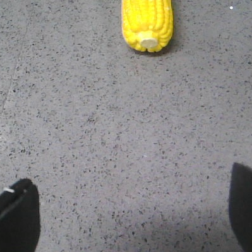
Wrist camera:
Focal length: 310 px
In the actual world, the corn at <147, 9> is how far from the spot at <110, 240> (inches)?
Somewhere around 8.1in.
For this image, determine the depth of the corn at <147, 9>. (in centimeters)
Close to 29.1cm.
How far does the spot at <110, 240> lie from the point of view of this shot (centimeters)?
23.5cm, roughly.
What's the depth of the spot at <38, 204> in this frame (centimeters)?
The camera is 11.9cm from the spot at <38, 204>.
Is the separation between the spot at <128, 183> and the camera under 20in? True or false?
true
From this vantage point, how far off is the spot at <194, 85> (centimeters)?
30.0cm or so.
